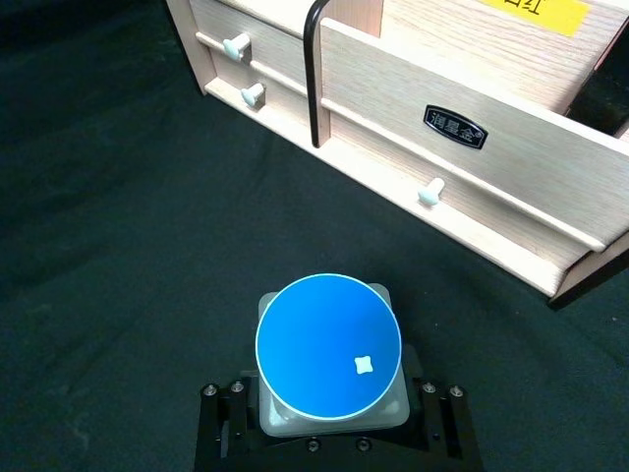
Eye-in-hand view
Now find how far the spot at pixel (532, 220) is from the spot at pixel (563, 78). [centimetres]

6.9 cm

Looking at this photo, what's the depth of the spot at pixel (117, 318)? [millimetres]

210 mm

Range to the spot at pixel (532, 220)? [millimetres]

187 mm

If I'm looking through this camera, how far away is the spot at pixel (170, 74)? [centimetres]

31.0 cm

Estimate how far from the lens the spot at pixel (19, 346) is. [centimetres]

20.4 cm

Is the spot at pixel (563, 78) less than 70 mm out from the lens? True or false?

false

